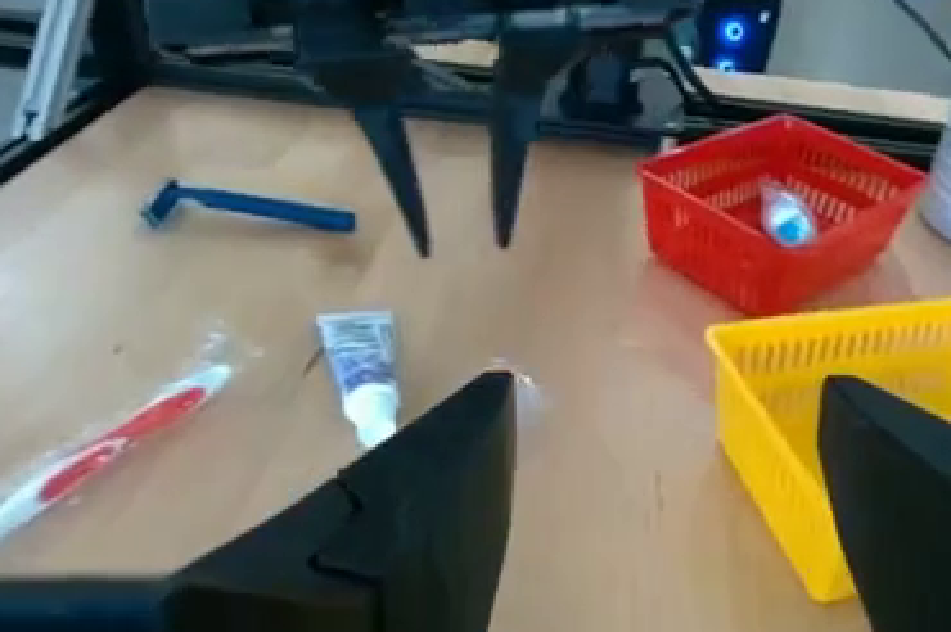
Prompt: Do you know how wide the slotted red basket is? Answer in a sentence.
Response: The width across the slotted red basket works out to 0.131 metres.

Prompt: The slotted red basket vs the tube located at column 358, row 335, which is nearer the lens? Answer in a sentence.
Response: Weighing the slotted red basket against the tube located at column 358, row 335 for camera distance, the nearer is the tube.

